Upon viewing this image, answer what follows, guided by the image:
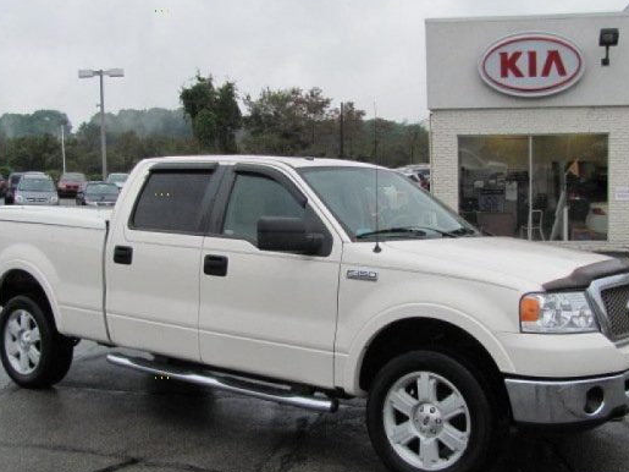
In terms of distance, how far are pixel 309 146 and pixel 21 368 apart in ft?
46.1

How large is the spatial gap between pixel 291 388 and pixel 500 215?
12879 millimetres

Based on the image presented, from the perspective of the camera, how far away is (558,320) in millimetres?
3980

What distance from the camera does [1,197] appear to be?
133 ft

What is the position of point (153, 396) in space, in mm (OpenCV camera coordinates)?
(-1343, 1338, 6272)

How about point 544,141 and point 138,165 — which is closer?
point 138,165

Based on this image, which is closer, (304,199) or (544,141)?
(304,199)

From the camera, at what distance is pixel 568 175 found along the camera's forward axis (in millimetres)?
16781

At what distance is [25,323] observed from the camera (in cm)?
639

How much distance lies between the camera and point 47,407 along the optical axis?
588cm

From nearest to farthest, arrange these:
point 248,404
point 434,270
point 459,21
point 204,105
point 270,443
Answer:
point 434,270 → point 270,443 → point 248,404 → point 459,21 → point 204,105

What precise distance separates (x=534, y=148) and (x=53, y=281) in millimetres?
12919

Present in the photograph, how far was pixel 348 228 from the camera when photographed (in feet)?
15.6

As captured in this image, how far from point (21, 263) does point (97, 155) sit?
69447 mm

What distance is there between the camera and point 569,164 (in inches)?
660

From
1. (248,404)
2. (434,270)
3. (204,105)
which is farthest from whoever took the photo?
(204,105)

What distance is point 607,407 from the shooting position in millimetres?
3990

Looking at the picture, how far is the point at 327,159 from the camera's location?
5750 mm

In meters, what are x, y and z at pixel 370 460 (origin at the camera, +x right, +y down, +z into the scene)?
(0.35, 1.41, 4.75)

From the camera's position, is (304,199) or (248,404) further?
(248,404)

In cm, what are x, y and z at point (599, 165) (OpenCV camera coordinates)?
(621, -153, 1665)

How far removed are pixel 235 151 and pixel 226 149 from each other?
1.16 feet

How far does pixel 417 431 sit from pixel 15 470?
2.44 m
